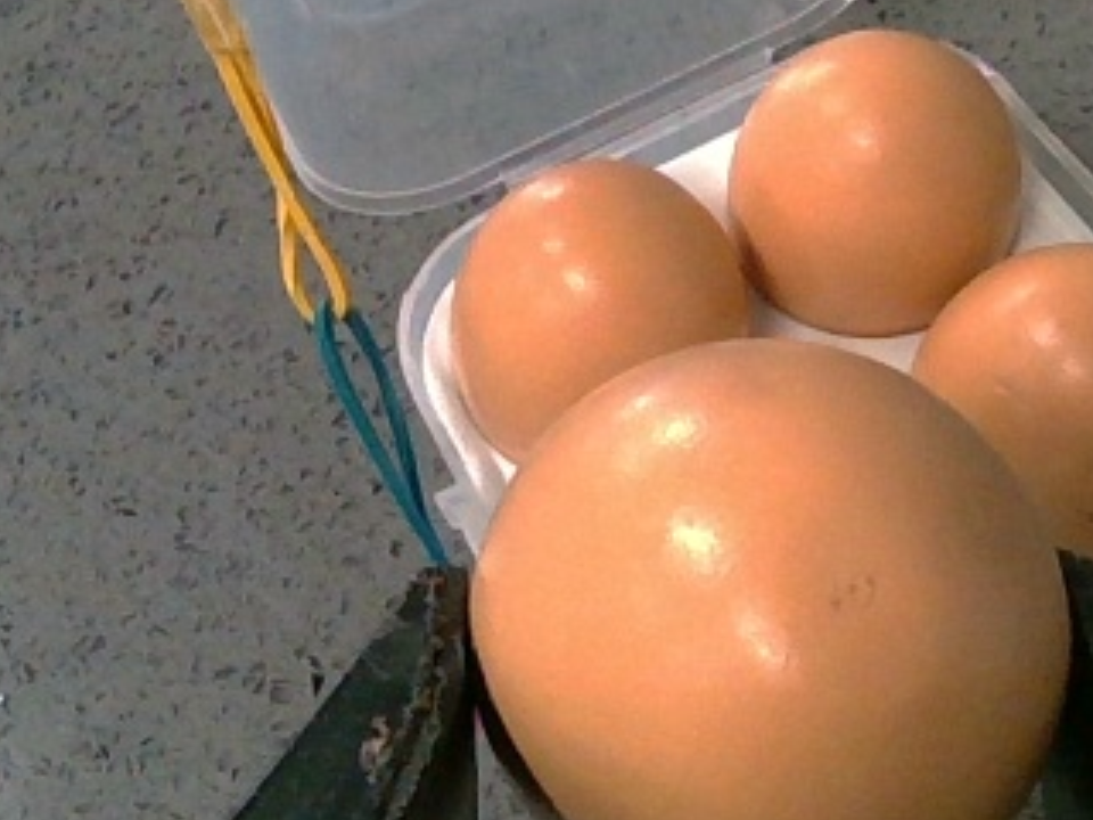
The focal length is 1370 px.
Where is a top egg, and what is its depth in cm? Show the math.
Location: (872, 193)
Endpoints: (874, 32), (874, 333)
Apparent size = 333 - 32 = 301 px
True size ~ 4.1 cm
Distance from the camera = focal length * true size / apparent size = 1370 * 4.1 / 301 = 18.7 cm
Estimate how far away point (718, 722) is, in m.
0.080
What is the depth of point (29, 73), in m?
0.291
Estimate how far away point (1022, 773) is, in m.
0.084
